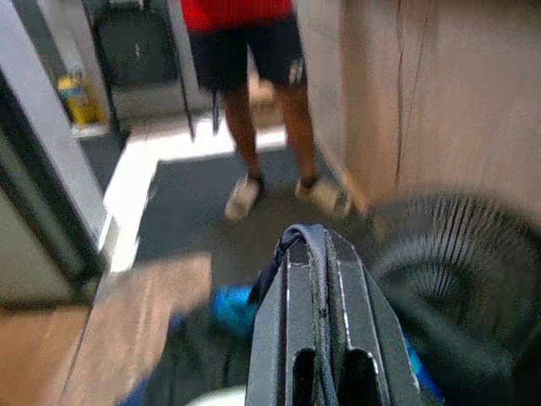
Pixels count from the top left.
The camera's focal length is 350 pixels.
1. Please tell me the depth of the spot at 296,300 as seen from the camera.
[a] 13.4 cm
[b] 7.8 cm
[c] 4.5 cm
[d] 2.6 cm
b
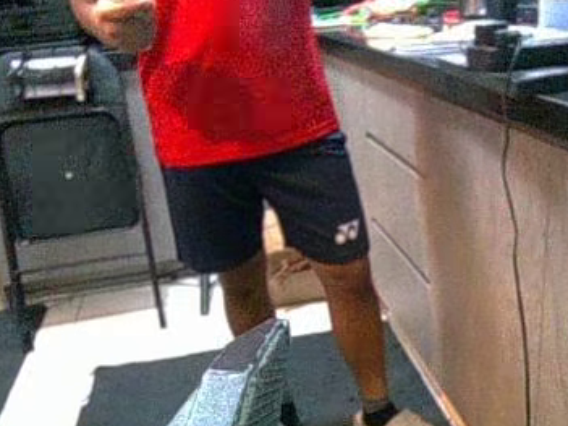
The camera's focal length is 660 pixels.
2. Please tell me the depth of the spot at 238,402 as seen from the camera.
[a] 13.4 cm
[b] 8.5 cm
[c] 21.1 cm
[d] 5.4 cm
b
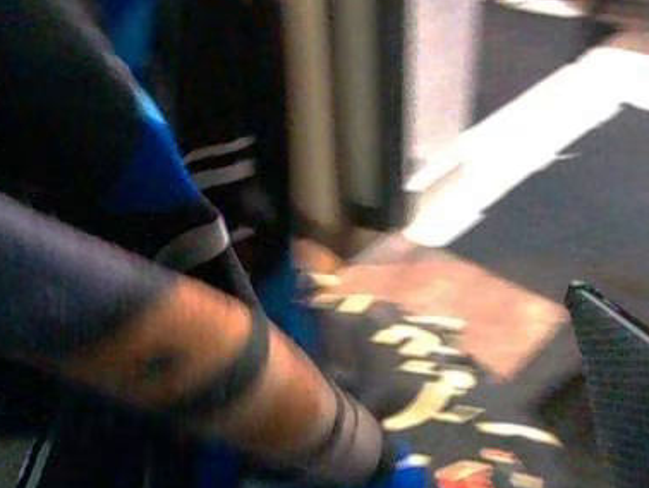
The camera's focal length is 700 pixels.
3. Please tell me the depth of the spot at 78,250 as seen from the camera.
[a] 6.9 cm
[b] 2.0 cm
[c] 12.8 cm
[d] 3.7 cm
a
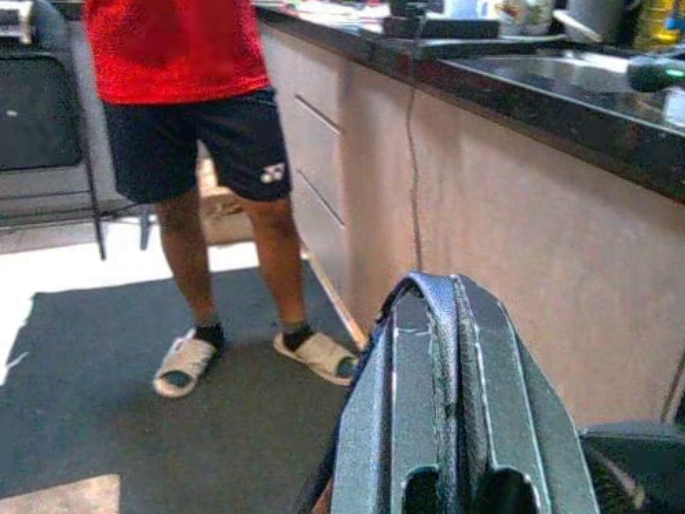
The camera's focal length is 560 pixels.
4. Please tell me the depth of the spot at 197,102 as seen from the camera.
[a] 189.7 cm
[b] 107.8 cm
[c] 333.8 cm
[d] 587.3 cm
b
